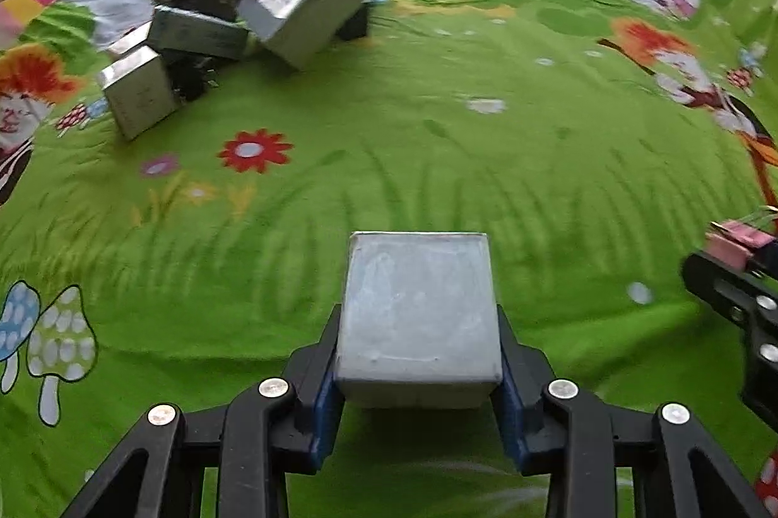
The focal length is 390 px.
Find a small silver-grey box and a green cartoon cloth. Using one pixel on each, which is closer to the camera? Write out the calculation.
Small silver-grey box: pixel (420, 321), depth ≈ 9.2 cm
Green cartoon cloth: pixel (574, 99), depth ≈ 22.0 cm
Comparison: 9.2 < 22.0
Closer to the camera: small silver-grey box
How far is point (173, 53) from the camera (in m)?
0.200
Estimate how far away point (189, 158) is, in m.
0.185
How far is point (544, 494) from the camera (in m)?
0.095
